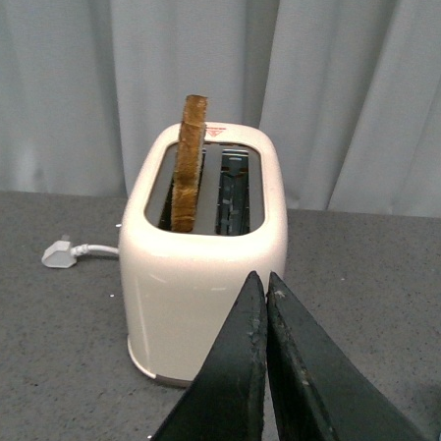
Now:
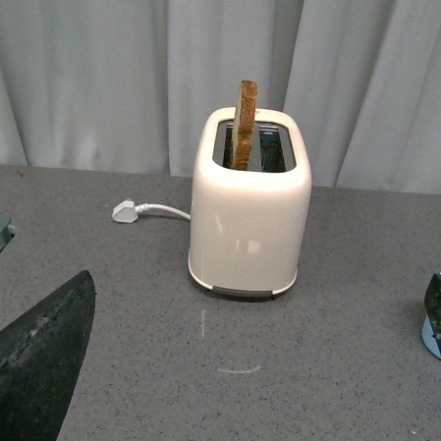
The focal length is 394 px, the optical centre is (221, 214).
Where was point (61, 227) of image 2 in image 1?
out of view
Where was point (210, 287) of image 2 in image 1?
[153, 376]
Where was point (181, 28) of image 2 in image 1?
[125, 17]
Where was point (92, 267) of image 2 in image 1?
[5, 339]
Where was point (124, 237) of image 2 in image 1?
[55, 289]
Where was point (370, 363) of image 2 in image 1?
out of view
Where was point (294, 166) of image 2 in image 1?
[261, 221]
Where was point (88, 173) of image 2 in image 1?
[27, 196]
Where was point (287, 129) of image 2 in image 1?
[259, 154]
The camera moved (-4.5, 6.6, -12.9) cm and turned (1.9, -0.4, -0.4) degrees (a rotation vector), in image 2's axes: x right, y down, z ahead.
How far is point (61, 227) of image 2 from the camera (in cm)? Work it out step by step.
In image 1: out of view, so can't triangulate
Estimated depth ≈ 58.8 cm
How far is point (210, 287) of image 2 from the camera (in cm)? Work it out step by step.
In image 1: (153, 376)
Lens distortion: small
Corrected for the turn = (153, 376) rotated by (-1.9, 0.4, 0.4) degrees = (154, 391)
Shift in y = 391 - 287 = 104 px
Pixels from centre = 391 - 214 = 177 px
Depth = (focal length × move down - pixels from centre × move ahead) / shift = (394 × 6.6 - 177 × (-12.9)) / 104 = (2600.4 - (-2283.3)) / 104 = 4883.7 / 104 = 47.0 cm
